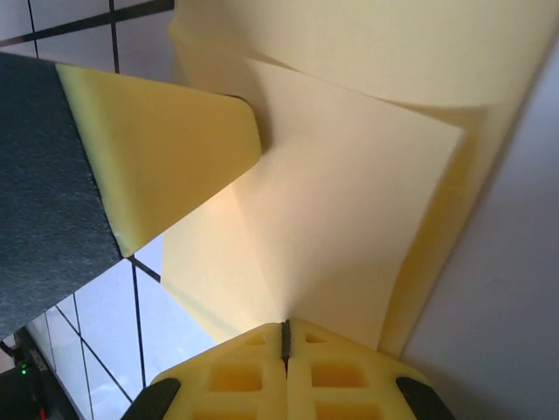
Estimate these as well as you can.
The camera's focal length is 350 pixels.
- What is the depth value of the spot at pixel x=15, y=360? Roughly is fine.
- 0.42 meters
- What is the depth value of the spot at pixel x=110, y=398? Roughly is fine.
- 0.23 meters
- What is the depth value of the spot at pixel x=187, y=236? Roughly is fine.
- 0.12 meters
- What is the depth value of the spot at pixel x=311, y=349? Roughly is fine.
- 0.07 meters
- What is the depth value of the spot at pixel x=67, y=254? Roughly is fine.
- 0.06 meters
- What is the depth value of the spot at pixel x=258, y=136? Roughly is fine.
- 0.09 meters
